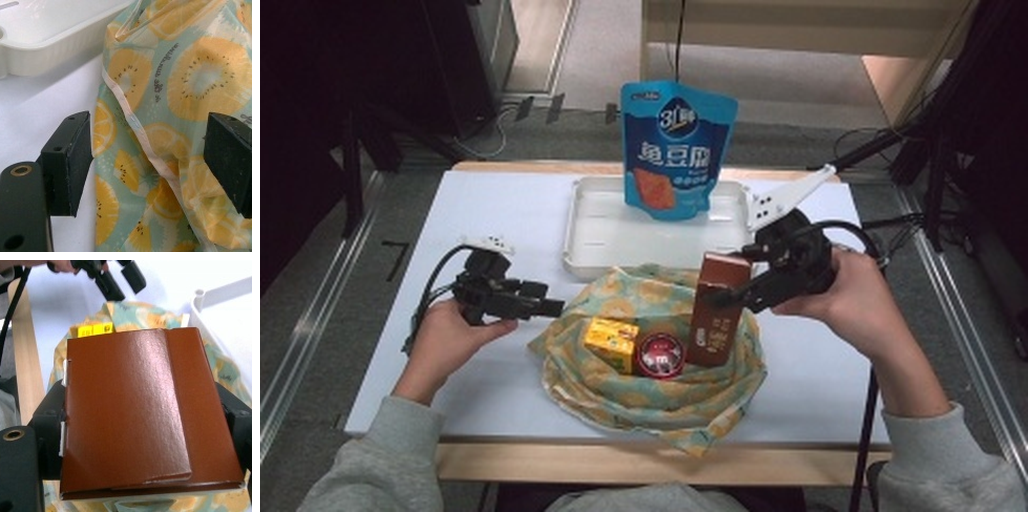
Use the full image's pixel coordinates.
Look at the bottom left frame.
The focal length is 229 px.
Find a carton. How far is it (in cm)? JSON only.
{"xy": [136, 412], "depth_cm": 8.0}
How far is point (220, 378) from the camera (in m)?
0.280
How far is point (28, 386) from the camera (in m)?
0.384
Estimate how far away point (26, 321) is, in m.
0.446
